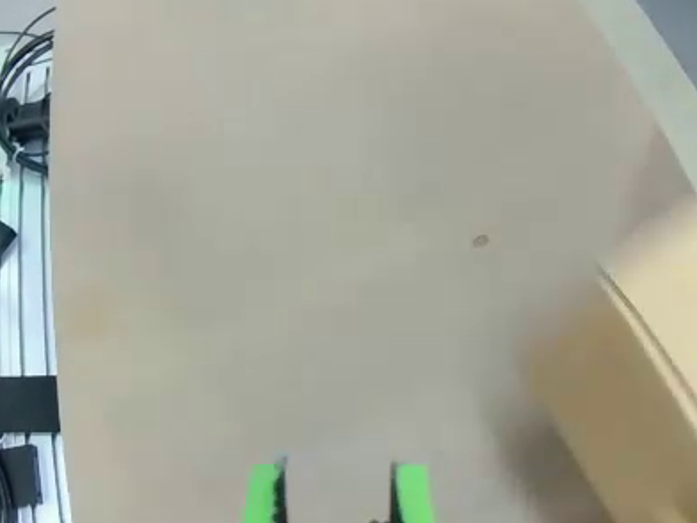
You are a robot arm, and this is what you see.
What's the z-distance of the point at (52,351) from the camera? The point at (52,351) sits about 61.3 cm away.
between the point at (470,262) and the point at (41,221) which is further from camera That would be the point at (41,221).
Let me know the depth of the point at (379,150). Looks like 55.6 cm.
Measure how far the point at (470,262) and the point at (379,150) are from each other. Close to 13.0 cm.
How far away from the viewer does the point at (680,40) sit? Its depth is about 198.9 cm.
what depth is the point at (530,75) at About 60.9 cm from the camera.
